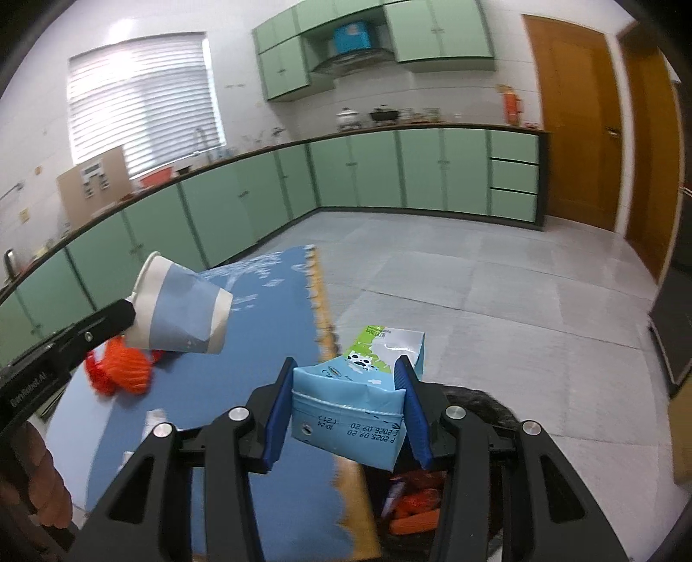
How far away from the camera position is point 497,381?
74.9cm

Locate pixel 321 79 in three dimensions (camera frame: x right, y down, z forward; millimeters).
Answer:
(-248, -2210, 2060)

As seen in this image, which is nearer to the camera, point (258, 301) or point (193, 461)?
point (193, 461)

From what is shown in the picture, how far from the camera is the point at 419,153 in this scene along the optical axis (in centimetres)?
183.1

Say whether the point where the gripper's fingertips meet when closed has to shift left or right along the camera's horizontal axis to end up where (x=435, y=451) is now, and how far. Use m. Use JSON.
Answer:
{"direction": "right", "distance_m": 0.024}

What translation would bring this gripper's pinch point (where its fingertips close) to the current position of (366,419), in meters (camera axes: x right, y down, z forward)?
(0.007, 0.013, -0.032)

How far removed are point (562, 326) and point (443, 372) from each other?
24.29 inches

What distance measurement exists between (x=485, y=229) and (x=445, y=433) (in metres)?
2.02

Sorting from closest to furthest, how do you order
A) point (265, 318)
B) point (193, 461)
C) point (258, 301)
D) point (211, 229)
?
1. point (193, 461)
2. point (265, 318)
3. point (258, 301)
4. point (211, 229)

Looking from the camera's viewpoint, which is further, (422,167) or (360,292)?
(422,167)

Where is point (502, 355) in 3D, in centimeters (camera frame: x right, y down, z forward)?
(57.2, 22.1, 83.3)

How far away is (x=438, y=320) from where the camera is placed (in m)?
1.06

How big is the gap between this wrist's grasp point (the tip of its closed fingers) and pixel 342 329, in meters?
0.99

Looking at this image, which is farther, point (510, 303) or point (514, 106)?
point (514, 106)

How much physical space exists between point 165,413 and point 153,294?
0.650 ft

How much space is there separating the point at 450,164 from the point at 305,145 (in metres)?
1.40

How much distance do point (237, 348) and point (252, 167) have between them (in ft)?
6.48

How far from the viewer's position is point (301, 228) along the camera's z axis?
7.646ft

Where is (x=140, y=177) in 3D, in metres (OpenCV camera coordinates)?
(-1.662, -0.944, 1.506)

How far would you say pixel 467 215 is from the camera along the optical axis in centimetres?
191.8

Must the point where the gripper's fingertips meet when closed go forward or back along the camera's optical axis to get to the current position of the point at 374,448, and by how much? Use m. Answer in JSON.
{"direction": "back", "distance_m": 0.030}

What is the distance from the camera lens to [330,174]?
2.38 m

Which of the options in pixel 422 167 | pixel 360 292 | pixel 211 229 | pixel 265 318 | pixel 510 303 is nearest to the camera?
pixel 265 318

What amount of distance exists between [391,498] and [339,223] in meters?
2.11

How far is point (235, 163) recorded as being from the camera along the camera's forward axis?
67.84 inches

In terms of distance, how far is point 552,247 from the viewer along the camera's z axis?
1.41 m

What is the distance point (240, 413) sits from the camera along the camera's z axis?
0.07 metres
